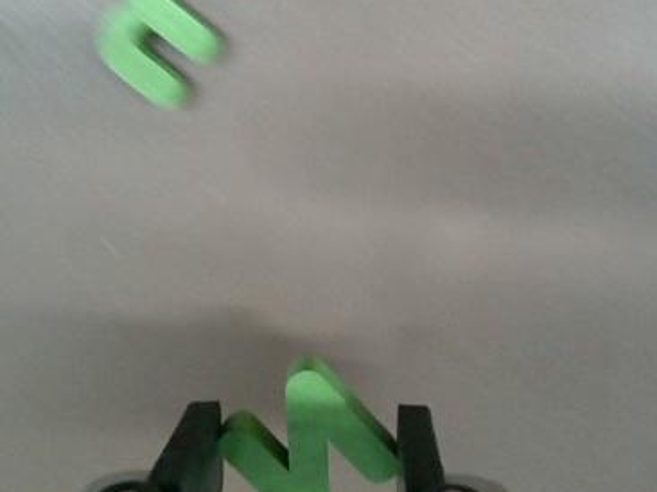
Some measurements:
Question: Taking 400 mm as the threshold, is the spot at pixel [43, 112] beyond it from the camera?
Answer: nope

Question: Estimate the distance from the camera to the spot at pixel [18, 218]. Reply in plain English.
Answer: About 192 mm.

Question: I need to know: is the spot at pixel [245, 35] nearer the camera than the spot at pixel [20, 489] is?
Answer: yep

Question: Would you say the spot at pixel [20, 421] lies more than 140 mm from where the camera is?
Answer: yep

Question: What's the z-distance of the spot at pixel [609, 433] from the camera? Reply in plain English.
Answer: Maybe 199 mm.

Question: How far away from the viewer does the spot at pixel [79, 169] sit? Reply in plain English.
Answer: It's 188 mm away.

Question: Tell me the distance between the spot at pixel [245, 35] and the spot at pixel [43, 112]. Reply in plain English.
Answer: I'd say 58 mm.

